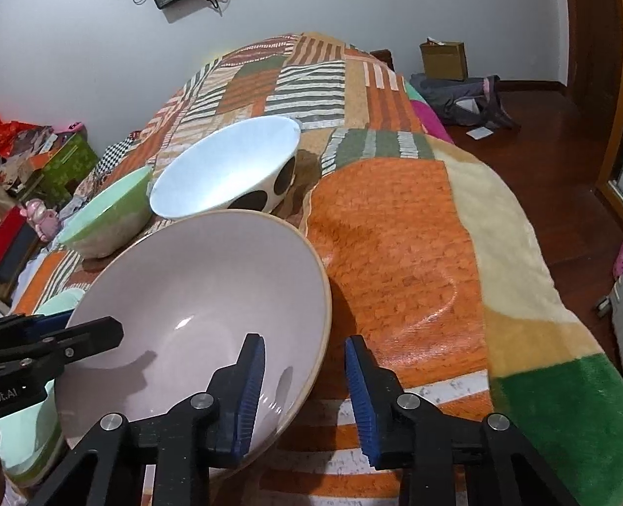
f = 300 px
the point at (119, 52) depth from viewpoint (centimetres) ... 114
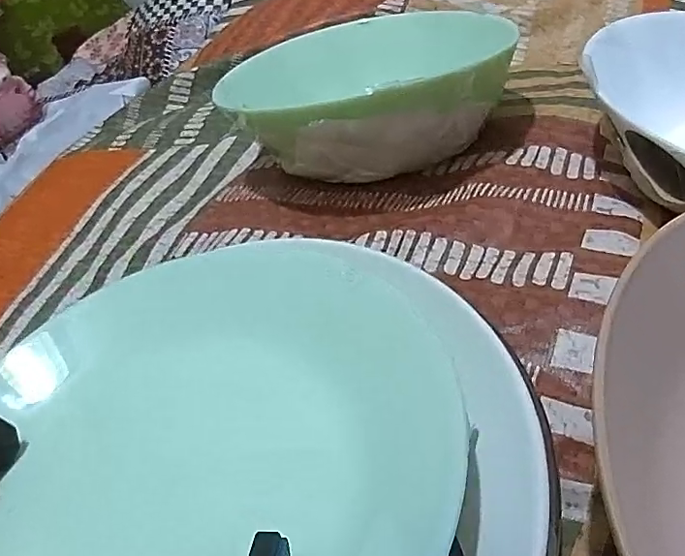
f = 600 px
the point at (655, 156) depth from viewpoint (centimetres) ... 19
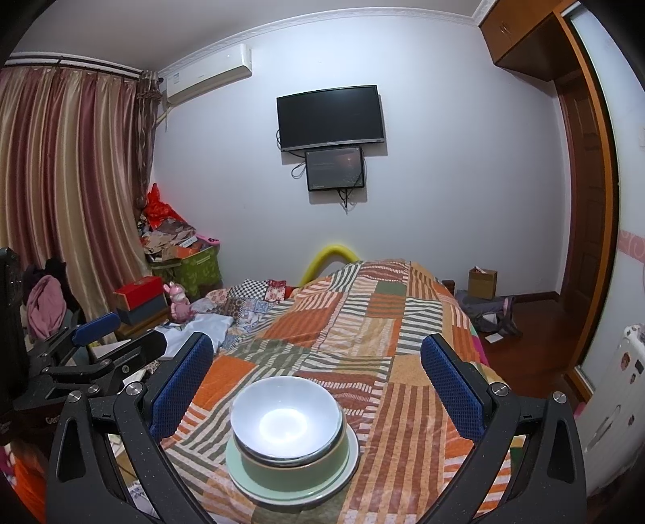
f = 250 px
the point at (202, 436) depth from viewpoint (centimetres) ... 33
